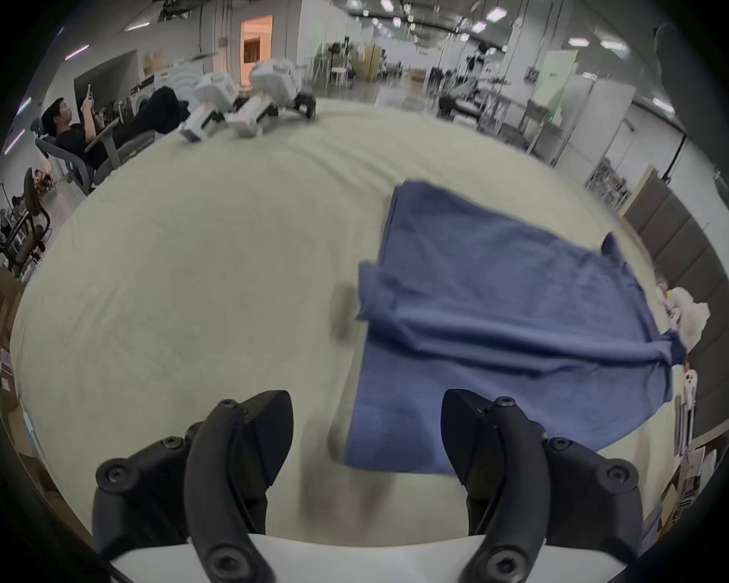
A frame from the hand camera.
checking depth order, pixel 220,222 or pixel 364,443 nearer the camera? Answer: It looks like pixel 364,443 is nearer.
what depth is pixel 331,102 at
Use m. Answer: It's 0.601 m away.
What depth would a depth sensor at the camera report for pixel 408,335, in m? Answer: Somewhere near 0.151 m.
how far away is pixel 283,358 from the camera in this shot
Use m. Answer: Approximately 0.143 m.
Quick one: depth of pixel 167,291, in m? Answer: 0.156 m, roughly.
